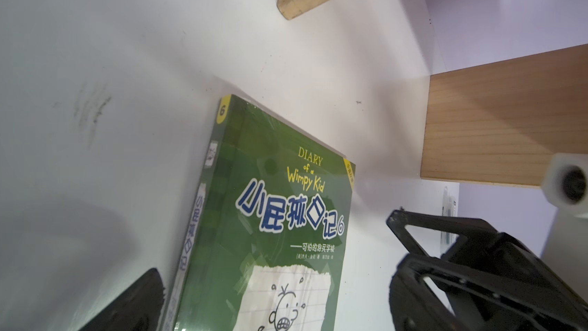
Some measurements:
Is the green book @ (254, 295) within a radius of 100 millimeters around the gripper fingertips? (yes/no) yes
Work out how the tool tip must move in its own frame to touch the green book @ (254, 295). left 12 millimeters, down 45 millimeters, forward 22 millimeters
